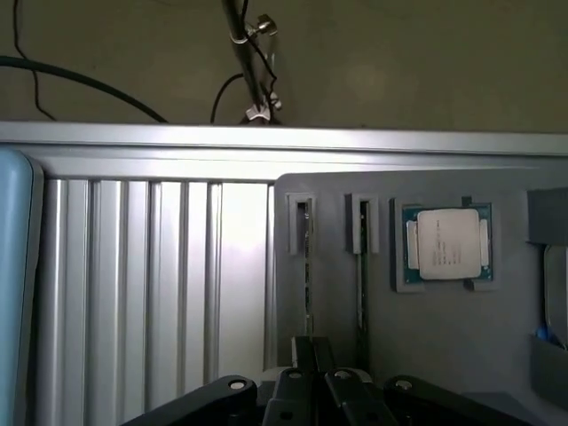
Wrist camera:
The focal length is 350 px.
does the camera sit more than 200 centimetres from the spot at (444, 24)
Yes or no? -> No
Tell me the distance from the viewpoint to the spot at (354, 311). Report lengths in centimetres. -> 22.3 centimetres, roughly.
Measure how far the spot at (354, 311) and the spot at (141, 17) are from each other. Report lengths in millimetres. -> It comes to 1220 millimetres.
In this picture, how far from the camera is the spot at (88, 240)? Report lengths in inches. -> Looks like 9.0 inches.
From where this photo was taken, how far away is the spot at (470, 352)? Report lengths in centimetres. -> Depth: 22.3 centimetres.
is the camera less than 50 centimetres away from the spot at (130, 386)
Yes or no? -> Yes
